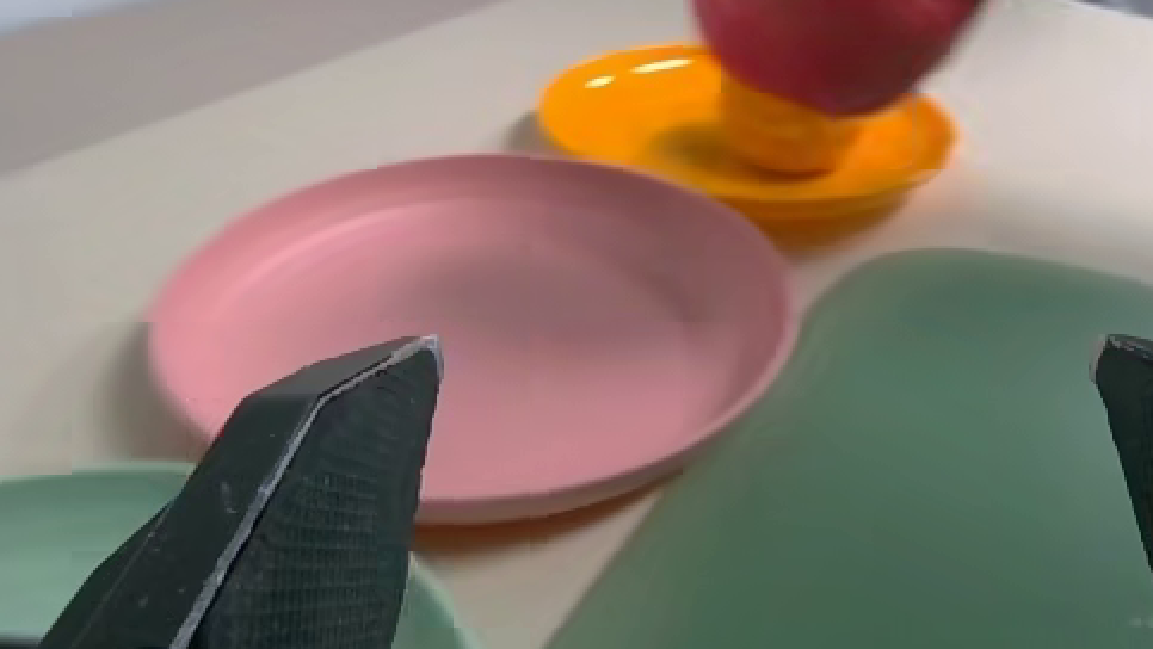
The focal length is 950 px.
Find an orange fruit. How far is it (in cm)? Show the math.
Pixel: (784, 137)
Edge pixels: (718, 114), (843, 154)
Span in pixels = √((843 − 718)² + (154 − 114)²) = 131 px
Actual span ≈ 5.9 cm
Depth = focal length × actual span ÷ span in pixels = 950 × 5.9 ÷ 131 = 42.8 cm
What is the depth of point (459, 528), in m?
0.237
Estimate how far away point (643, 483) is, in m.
0.249
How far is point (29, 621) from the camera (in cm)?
20.1
